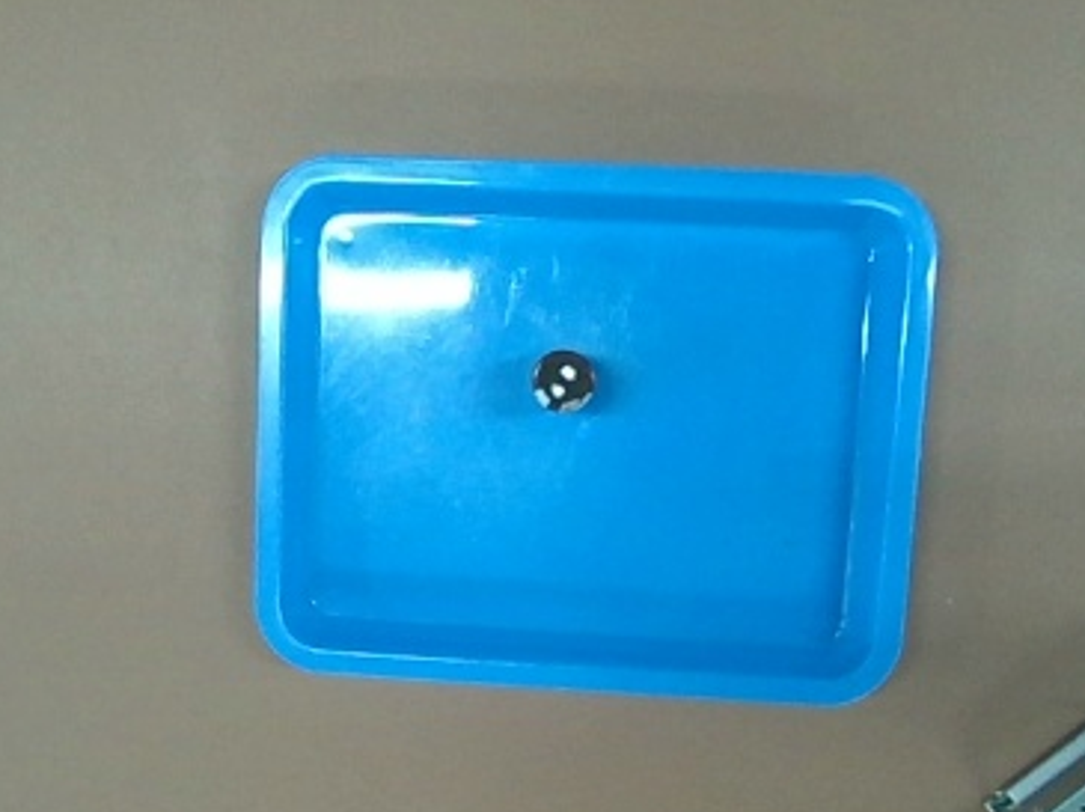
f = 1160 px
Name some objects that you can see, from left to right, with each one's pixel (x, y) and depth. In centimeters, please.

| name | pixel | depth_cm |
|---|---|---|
| small black ball | [563, 382] | 55.8 |
| blue plastic tray | [578, 426] | 60.9 |

